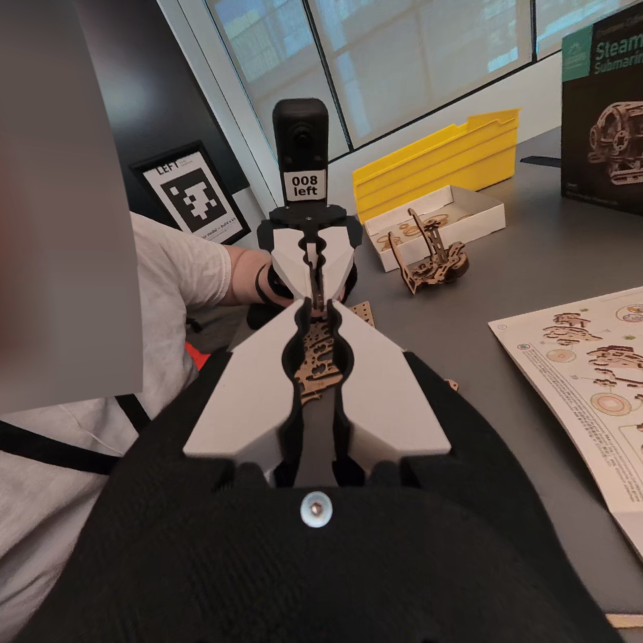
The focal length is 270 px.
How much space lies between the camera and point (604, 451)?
13.4 cm

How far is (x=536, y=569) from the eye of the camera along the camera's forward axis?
4.6 centimetres

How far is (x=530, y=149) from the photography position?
569mm

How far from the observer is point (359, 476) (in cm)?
18.7

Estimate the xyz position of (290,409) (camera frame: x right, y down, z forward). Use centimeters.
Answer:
(-0.8, 2.4, 7.4)

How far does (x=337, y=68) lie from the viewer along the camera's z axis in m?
2.222

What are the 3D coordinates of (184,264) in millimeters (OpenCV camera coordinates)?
(-208, -87, 409)

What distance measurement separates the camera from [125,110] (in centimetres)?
112.0

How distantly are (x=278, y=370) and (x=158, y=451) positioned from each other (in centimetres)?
3.7

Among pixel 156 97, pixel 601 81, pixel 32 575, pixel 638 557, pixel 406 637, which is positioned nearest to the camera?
pixel 406 637

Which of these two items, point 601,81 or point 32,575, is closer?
point 32,575

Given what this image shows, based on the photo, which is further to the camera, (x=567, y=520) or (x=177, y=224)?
(x=177, y=224)

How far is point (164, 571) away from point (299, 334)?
7.3cm

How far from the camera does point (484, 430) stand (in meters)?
0.069

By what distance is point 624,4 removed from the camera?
1.946 meters

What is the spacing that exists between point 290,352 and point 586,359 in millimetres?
199

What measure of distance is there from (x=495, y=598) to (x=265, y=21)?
10.390 ft
